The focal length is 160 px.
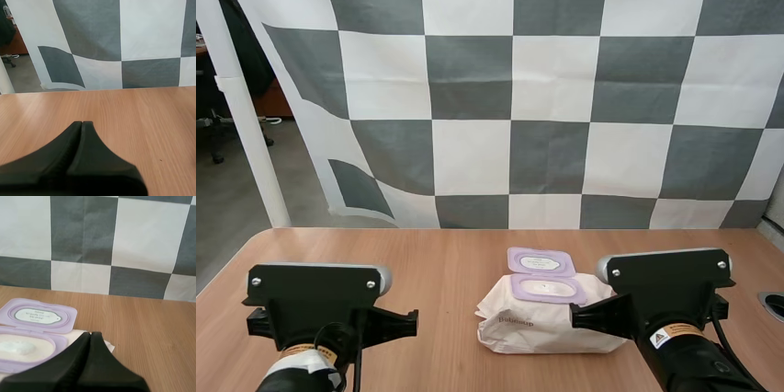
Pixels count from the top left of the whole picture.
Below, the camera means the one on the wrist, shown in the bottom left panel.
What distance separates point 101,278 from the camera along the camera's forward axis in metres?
0.42

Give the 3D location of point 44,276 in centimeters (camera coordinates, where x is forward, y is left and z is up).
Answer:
(42.7, 13.9, 4.6)

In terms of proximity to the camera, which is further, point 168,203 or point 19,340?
point 168,203

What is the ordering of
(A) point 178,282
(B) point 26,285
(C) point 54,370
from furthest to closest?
(B) point 26,285 > (A) point 178,282 > (C) point 54,370

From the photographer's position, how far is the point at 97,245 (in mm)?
392

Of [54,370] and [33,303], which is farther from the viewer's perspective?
[33,303]

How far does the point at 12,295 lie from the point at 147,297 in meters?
0.35

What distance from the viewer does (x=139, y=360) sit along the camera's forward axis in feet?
0.86

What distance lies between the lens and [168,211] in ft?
1.10

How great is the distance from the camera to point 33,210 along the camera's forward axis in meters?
0.38

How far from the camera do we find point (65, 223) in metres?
0.38

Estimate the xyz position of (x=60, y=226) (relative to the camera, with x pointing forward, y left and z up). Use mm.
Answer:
(386, 90, 163)

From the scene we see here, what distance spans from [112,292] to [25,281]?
0.764ft

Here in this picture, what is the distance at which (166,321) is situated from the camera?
35.2 centimetres

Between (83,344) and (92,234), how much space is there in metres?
0.34

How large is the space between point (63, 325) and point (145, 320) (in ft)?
0.64

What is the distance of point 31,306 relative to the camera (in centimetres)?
26.8

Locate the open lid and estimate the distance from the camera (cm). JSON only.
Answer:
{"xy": [35, 315], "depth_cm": 25.1}
